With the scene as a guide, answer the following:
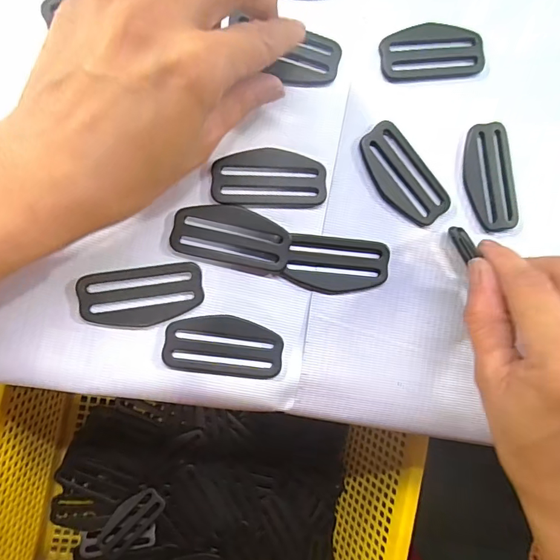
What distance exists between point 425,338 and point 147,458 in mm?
266

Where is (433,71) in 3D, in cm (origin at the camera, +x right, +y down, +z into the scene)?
(8.4, -11.4, 22.9)

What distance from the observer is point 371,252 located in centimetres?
22.5

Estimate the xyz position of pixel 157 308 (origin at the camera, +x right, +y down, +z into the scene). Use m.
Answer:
(-0.061, 0.014, 0.210)

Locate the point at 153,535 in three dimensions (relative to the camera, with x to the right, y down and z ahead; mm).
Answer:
(-109, 220, 360)

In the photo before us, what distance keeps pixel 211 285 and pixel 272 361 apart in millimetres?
50

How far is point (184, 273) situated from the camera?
21.1cm

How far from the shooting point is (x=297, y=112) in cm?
22.0

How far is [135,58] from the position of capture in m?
0.134

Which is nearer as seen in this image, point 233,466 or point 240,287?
point 240,287

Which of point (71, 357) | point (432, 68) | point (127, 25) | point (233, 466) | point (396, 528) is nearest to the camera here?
point (127, 25)

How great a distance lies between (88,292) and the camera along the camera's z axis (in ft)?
0.669

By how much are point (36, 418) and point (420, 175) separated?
0.312 metres

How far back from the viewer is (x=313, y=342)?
0.220 m

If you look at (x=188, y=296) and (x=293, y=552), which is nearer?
(x=188, y=296)

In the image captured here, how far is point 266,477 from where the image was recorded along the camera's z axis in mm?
375

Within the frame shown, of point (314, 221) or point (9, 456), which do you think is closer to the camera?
point (314, 221)

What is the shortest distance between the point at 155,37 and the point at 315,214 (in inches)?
4.48

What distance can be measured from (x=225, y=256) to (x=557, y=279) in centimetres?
15.1

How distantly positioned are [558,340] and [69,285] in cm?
21.4

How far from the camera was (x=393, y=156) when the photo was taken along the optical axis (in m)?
0.226

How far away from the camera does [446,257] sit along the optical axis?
0.761ft

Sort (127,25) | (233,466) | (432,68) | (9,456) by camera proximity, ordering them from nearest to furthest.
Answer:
(127,25) < (432,68) < (9,456) < (233,466)
